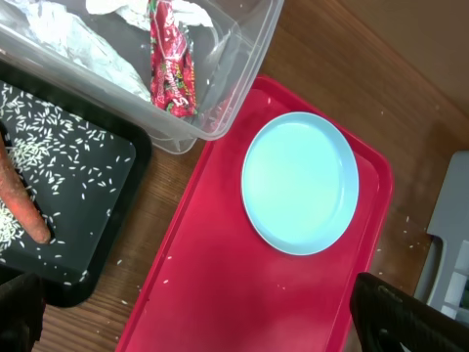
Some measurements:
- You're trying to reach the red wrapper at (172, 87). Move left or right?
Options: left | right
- left
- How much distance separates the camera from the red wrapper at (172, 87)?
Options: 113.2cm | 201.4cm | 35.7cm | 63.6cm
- 35.7cm
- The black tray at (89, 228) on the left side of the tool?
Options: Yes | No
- Yes
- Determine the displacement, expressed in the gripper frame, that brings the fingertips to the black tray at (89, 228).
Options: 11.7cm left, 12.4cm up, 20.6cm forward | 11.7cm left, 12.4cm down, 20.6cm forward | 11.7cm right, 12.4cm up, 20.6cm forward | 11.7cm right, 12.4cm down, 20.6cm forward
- 11.7cm left, 12.4cm down, 20.6cm forward
